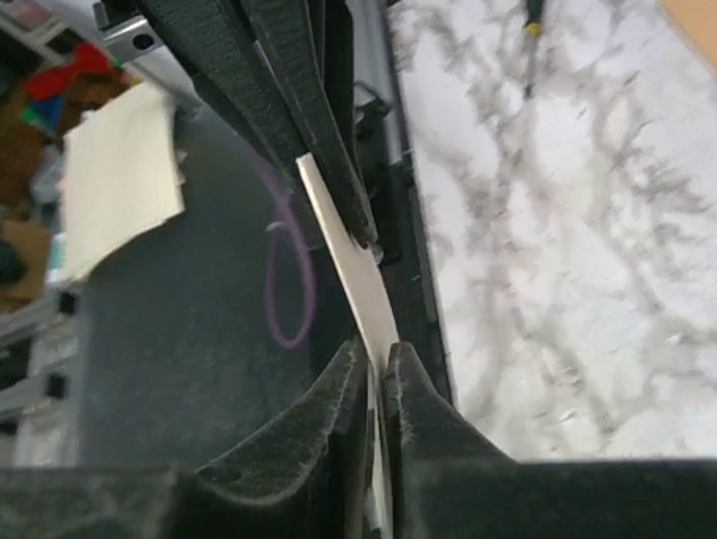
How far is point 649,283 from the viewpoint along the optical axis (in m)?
0.450

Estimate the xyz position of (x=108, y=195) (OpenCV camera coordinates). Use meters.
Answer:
(-0.339, -0.101, 0.868)

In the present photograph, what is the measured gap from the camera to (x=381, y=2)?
0.759 metres

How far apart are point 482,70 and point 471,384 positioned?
321 mm

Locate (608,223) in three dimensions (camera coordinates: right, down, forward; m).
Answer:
(0.202, -0.037, 0.485)

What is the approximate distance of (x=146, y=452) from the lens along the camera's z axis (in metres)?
0.685

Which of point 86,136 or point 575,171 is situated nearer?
point 575,171

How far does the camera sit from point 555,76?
56.7 centimetres

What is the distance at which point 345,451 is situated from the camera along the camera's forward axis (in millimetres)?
104

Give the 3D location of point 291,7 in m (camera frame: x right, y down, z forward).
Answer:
(-0.014, -0.056, 0.134)

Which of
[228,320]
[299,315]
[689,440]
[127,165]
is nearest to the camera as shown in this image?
[689,440]

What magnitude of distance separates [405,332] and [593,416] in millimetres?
181

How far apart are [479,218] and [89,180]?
23.94 inches

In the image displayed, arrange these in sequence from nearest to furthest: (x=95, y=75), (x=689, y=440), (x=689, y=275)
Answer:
(x=689, y=440), (x=689, y=275), (x=95, y=75)

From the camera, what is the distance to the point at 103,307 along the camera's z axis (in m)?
0.828

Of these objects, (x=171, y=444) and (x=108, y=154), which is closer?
(x=171, y=444)

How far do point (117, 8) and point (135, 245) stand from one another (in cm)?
69.8

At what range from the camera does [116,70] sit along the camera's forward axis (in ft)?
7.630

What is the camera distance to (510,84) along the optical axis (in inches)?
23.39

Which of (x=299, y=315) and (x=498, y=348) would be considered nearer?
(x=498, y=348)

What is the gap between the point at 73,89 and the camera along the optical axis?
2415 mm

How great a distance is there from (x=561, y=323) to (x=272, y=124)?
388 mm
